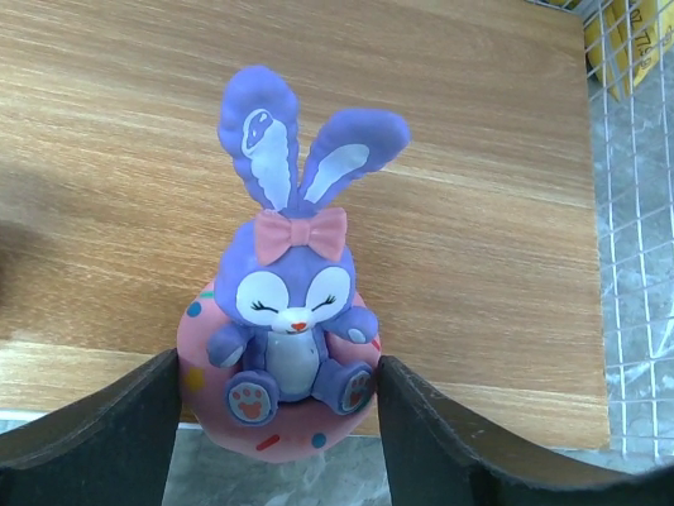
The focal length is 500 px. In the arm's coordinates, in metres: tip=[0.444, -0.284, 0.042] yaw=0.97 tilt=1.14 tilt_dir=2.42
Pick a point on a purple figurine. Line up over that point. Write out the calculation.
Purple figurine: at (285, 287)
Where the gripper would land: (279, 365)
Gap right in the picture ≈ -0.008 m
Gap up in the picture ≈ 0.013 m
Picture right, in the arm's axes = (cos(yaw), sin(yaw)) = (cos(0.97), sin(0.97)) = (0.565, 0.825)
Picture up, in the arm's axes = (-sin(yaw), cos(yaw)) = (-0.825, 0.565)
Move = gap right × picture right + gap up × picture up = -0.008 × (0.565, 0.825) + 0.013 × (-0.825, 0.565) = (-0.015, 0.001) m
Target = tip + move = (0.444, -0.284) + (-0.015, 0.001) = (0.429, -0.283) m
Distance to move = √((-0.015)² + 0.001²) = 0.015 m
Lined up already (within 0.02 m)? 0.015 < 0.02, so yes
